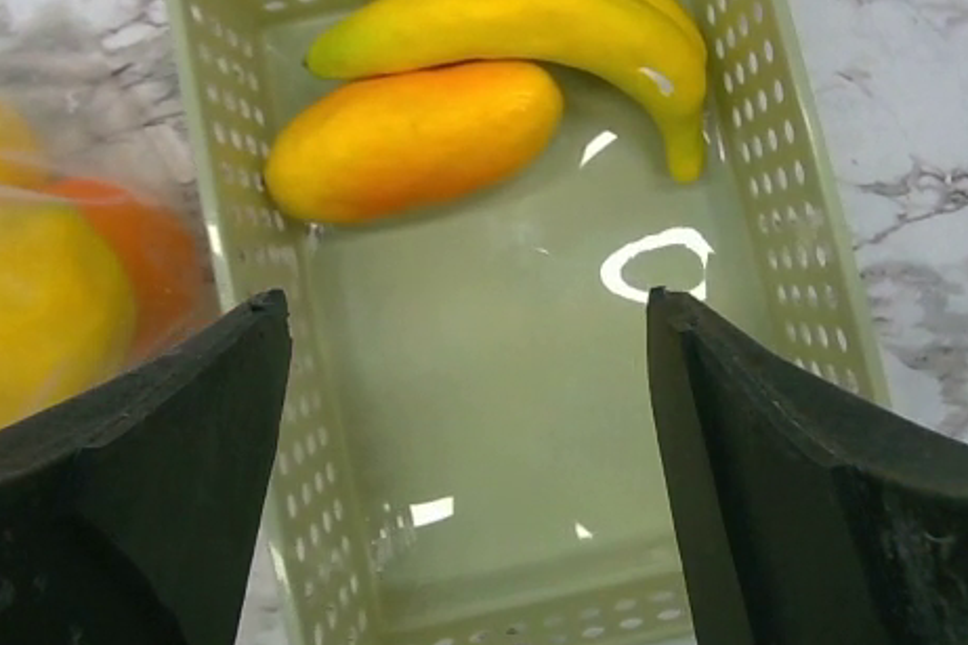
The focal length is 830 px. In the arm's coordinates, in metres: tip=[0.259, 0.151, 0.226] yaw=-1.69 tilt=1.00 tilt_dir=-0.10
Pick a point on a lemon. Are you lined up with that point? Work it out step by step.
Lemon: pixel (9, 322)
Spot straight below the gripper: (514, 314)
Offset right in the image ≈ -0.137 m
Offset up in the image ≈ 0.000 m
Image right, in the arm's axes = (cos(yaw), sin(yaw)) = (cos(-1.69), sin(-1.69)) = (-0.119, -0.993)
Image up, in the arm's axes = (-sin(yaw), cos(yaw)) = (0.993, -0.119)
Move = offset right * image right + offset up * image up = -0.137 * (-0.119, -0.993) + 0.000 * (0.993, -0.119) = (0.016, 0.136) m
Goal = tip + move = (0.259, 0.151) + (0.016, 0.136) = (0.275, 0.287) m
Distance to move = sqrt(0.016^2 + 0.136^2) = 0.137 m
Lined up (within 0.02 m)? 0.137 >= 0.02, so no
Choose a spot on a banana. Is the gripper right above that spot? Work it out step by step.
Banana: pixel (448, 17)
Spot straight below the gripper: (514, 314)
Offset right in the image ≈ -0.019 m
Offset up in the image ≈ 0.107 m
Image right, in the arm's axes = (cos(yaw), sin(yaw)) = (cos(-1.69), sin(-1.69)) = (-0.119, -0.993)
Image up, in the arm's axes = (-sin(yaw), cos(yaw)) = (0.993, -0.119)
Move = offset right * image right + offset up * image up = -0.019 * (-0.119, -0.993) + 0.107 * (0.993, -0.119) = (0.109, 0.006) m
Goal = tip + move = (0.259, 0.151) + (0.109, 0.006) = (0.368, 0.157) m
Distance to move = sqrt(0.109^2 + 0.006^2) = 0.109 m
Lined up (within 0.02 m)? 0.109 >= 0.02, so no
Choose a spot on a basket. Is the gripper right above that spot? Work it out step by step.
Basket: pixel (467, 515)
Spot straight below the gripper: (514, 314)
Offset right in the image ≈ -0.021 m
Offset up in the image ≈ -0.084 m
Image right, in the arm's axes = (cos(yaw), sin(yaw)) = (cos(-1.69), sin(-1.69)) = (-0.119, -0.993)
Image up, in the arm's axes = (-sin(yaw), cos(yaw)) = (0.993, -0.119)
Move = offset right * image right + offset up * image up = -0.021 * (-0.119, -0.993) + (-0.084) * (0.993, -0.119) = (-0.081, 0.031) m
Goal = tip + move = (0.259, 0.151) + (-0.081, 0.031) = (0.178, 0.182) m
Distance to move = sqrt((-0.081)^2 + 0.031^2) = 0.087 m
Lined up (within 0.02 m)? 0.087 >= 0.02, so no
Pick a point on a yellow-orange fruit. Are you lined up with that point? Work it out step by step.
Yellow-orange fruit: pixel (410, 139)
Spot straight below the gripper: (514, 314)
Offset right in the image ≈ -0.035 m
Offset up in the image ≈ 0.064 m
Image right, in the arm's axes = (cos(yaw), sin(yaw)) = (cos(-1.69), sin(-1.69)) = (-0.119, -0.993)
Image up, in the arm's axes = (-sin(yaw), cos(yaw)) = (0.993, -0.119)
Move = offset right * image right + offset up * image up = -0.035 * (-0.119, -0.993) + 0.064 * (0.993, -0.119) = (0.068, 0.027) m
Goal = tip + move = (0.259, 0.151) + (0.068, 0.027) = (0.327, 0.178) m
Distance to move = sqrt(0.068^2 + 0.027^2) = 0.073 m
Lined up (within 0.02 m)? 0.073 >= 0.02, so no
